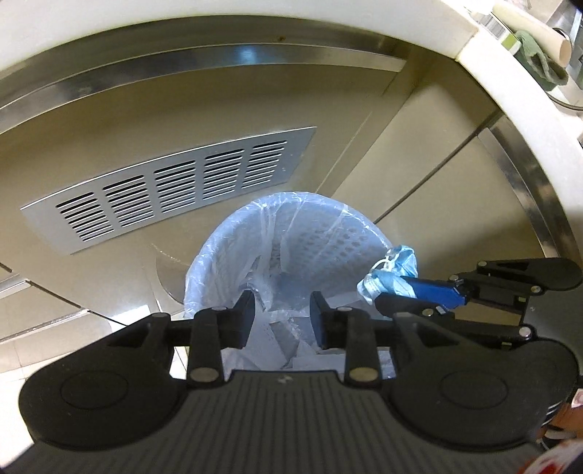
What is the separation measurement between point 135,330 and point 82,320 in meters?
0.390

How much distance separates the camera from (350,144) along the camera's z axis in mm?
262

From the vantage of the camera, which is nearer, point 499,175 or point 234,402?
point 234,402

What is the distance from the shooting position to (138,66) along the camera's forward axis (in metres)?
0.092

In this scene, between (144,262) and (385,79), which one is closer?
(385,79)

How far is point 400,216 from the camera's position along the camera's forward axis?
0.939 ft

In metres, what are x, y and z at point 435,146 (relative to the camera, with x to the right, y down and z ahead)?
(0.141, -0.079, 0.217)

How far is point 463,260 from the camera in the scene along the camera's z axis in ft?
0.747

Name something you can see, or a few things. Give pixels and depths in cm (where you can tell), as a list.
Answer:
- green cloth (539,62)
- round pale-blue waste bin (292,199): 28.9 cm
- mask (401,259): 20.7 cm
- metal vent grille (175,190): 19.3 cm

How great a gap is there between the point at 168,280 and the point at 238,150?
0.242 m

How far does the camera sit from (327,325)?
103 millimetres

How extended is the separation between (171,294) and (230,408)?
0.405 meters

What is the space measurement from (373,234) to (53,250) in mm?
325

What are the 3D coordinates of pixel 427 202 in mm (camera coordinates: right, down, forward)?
(144, -29, 247)

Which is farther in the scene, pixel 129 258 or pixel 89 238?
pixel 129 258

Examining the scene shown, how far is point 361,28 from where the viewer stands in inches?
3.95

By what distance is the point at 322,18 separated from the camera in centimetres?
8.8

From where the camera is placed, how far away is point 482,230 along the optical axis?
0.199m
